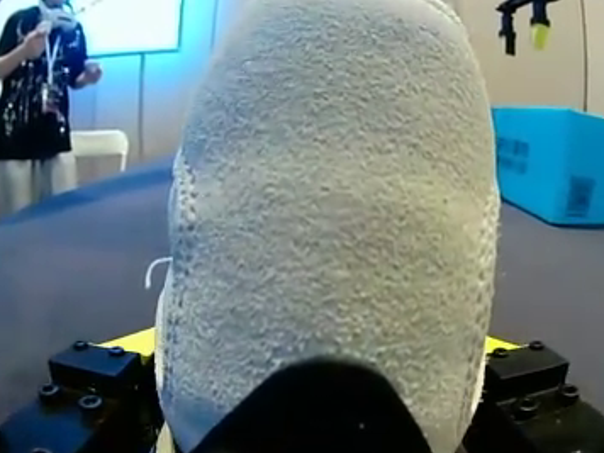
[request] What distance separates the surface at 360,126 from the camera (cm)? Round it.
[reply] About 6cm.
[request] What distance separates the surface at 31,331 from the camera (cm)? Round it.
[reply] About 14cm.
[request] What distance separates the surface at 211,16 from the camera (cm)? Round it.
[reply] About 166cm.
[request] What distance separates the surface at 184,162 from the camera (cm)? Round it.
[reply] About 6cm.
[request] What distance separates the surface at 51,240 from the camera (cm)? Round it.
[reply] About 26cm.
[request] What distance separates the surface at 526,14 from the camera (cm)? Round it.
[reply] About 145cm.
